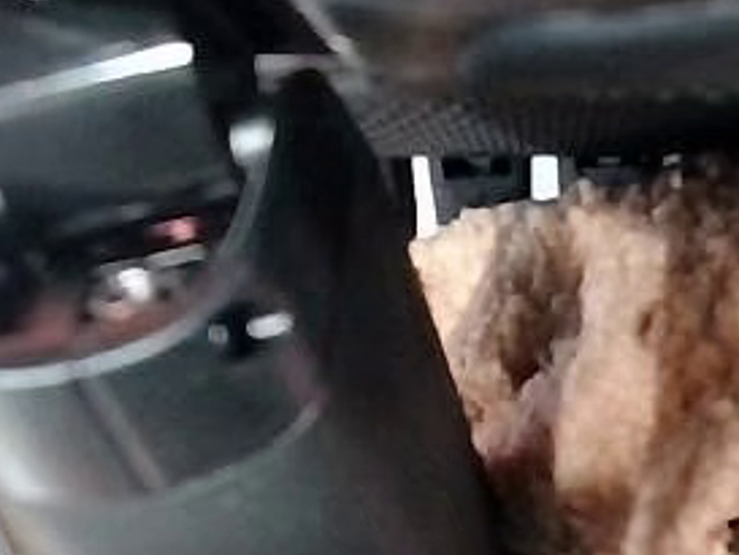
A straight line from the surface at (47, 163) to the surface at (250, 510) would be 27 mm long.
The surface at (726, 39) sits 50 mm from the camera.
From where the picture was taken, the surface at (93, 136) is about 58 mm away.
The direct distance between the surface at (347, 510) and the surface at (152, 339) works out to 20 mm.
